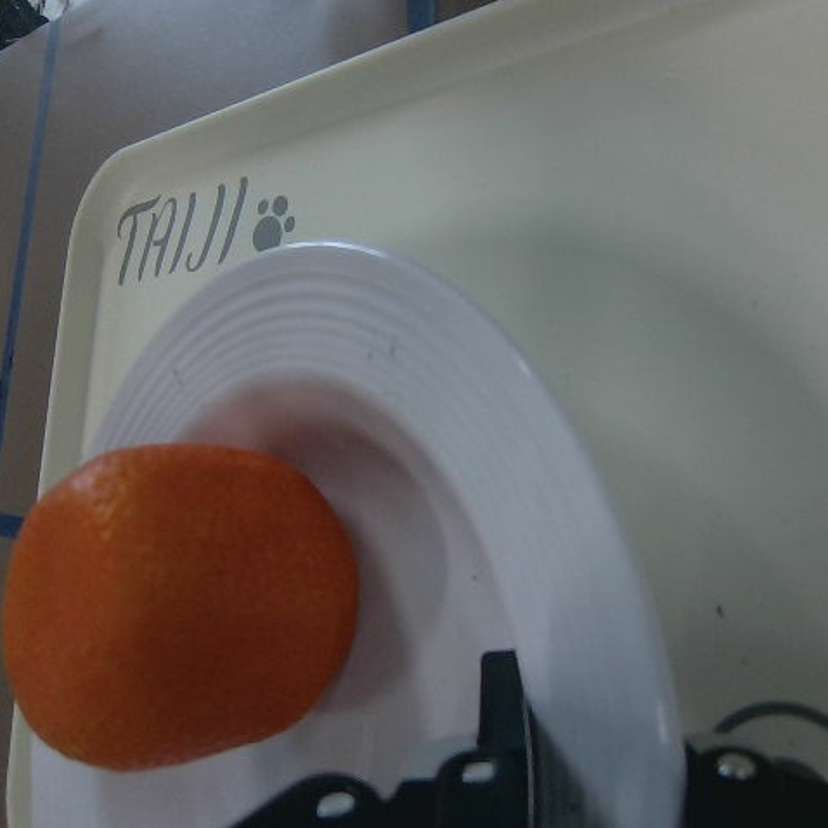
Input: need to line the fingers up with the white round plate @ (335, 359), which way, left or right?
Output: Left
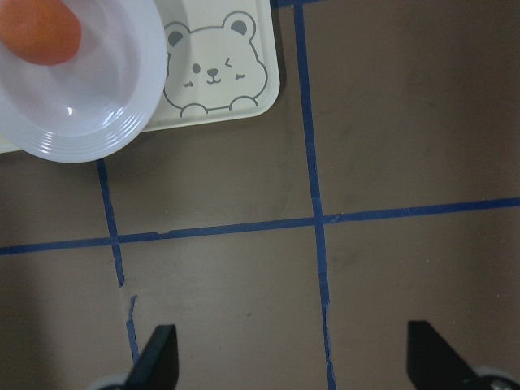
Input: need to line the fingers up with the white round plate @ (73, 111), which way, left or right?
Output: Left
